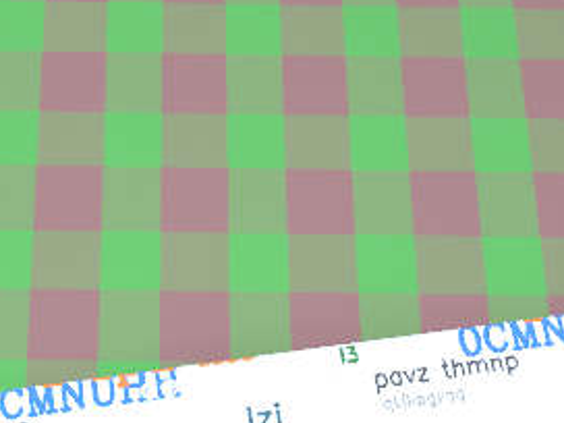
camera-to-card at 517,395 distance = 5.3 inches
real distance the card at 517,395 to the point at 38,374 = 2.2 inches
depth reading for the point at 531,376 = 5.3 inches
the point at 407,139 distance from lens = 5.6 inches
the point at 38,374 depth (from camera) = 5.1 inches
Euclidean distance the point at 245,262 to the point at 531,376 = 1.4 inches
